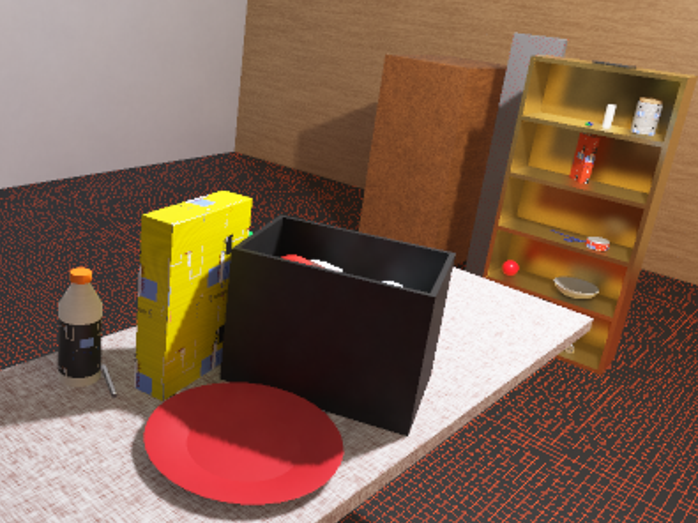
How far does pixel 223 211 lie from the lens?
101.6 centimetres

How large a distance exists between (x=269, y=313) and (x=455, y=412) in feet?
1.079

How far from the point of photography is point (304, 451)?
3.113 ft

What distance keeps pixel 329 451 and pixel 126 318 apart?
2017mm

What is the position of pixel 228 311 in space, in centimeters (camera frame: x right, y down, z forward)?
(-18.2, 7.7, 105.0)

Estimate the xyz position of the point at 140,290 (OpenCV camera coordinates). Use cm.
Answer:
(-29.6, 4.2, 97.3)

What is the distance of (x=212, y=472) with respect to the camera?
2.887 ft

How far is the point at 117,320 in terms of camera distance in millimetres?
2739

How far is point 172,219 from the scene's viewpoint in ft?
3.059

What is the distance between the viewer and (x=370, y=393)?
1026 mm

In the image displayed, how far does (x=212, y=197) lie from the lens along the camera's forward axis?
105.8 centimetres

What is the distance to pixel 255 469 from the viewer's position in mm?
900

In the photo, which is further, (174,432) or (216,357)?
(216,357)

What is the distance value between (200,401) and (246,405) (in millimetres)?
67

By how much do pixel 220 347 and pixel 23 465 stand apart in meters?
0.357
